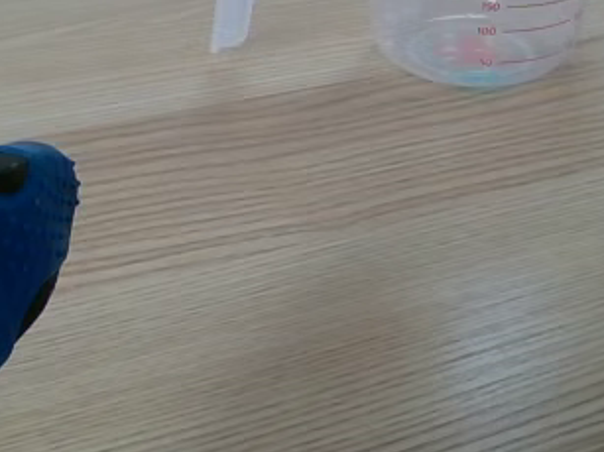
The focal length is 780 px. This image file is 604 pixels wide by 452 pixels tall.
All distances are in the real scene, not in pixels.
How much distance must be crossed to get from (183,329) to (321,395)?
3.9 centimetres

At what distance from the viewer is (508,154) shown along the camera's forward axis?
241 mm

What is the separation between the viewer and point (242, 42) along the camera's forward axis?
12.13 inches

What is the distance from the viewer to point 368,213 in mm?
221

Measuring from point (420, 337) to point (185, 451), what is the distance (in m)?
0.06

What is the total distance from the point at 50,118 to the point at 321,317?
5.28 inches

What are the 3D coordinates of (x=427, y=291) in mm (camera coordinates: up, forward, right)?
(-16, 195, 32)

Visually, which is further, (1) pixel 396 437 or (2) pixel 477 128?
(2) pixel 477 128

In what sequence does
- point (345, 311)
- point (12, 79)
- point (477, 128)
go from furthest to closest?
point (12, 79) > point (477, 128) > point (345, 311)

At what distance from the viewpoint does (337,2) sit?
337mm

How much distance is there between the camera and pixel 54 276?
0.351 ft

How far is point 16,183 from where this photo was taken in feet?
0.31

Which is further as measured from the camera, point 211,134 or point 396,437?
point 211,134

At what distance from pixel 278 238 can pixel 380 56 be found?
0.11 meters

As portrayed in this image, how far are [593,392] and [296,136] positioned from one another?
12.5 cm

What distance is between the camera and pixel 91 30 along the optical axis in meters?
0.32

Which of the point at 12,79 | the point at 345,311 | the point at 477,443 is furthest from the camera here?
the point at 12,79

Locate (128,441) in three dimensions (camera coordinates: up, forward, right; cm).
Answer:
(-4.5, 16.4, -3.6)

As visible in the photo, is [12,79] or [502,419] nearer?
[502,419]

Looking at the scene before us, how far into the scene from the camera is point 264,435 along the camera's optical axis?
164 mm

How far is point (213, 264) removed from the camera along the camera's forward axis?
0.677ft

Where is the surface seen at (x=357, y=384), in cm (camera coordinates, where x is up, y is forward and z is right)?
(-3.5, 17.3, 1.2)

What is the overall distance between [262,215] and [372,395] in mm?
70
